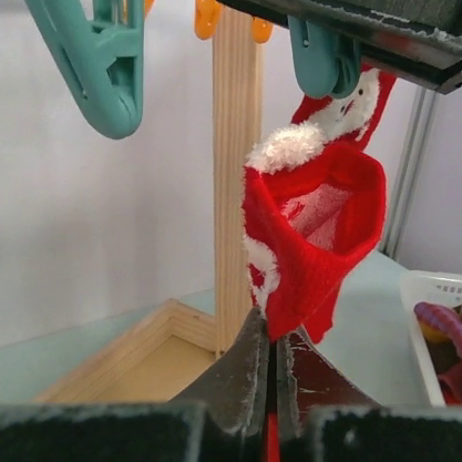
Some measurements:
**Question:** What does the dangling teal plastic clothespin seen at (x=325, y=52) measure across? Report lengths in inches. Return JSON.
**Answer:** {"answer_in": 0.8}

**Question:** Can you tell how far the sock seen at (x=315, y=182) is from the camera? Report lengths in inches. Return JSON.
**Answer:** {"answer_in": 5.6}

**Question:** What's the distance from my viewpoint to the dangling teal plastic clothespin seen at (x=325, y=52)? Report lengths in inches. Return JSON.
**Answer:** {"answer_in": 5.2}

